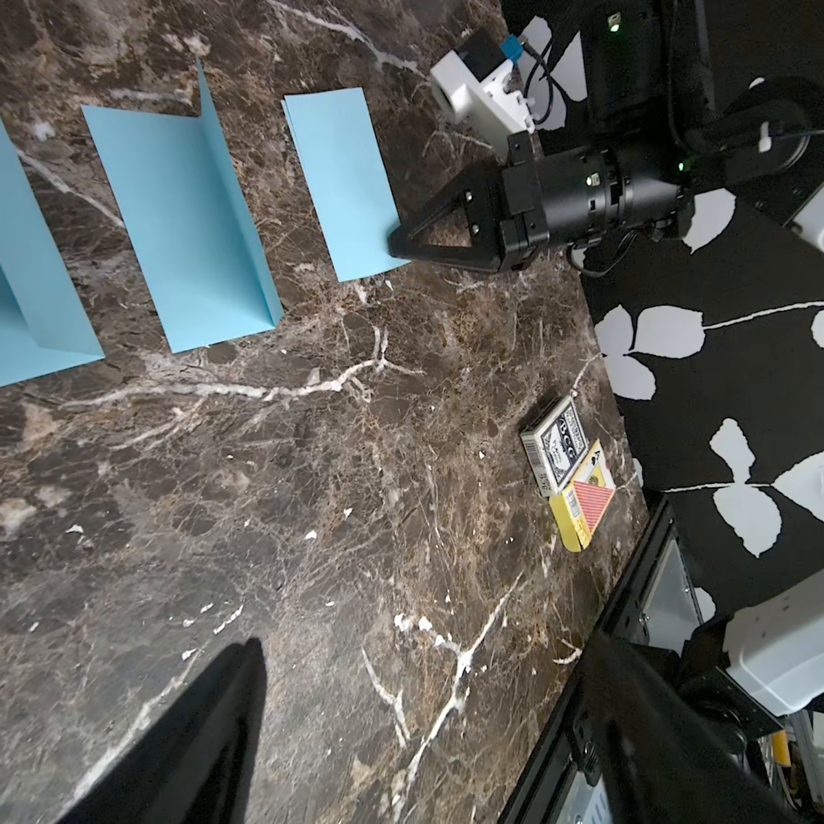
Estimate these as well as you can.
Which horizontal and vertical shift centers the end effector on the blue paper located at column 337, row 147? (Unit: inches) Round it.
Left 3 inches, up 4 inches.
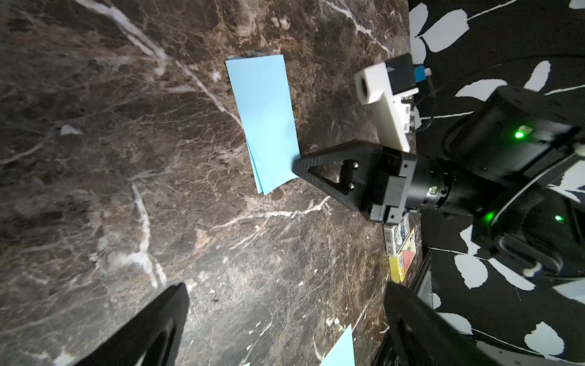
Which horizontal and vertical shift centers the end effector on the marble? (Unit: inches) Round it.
Left 4 inches, up 0 inches.
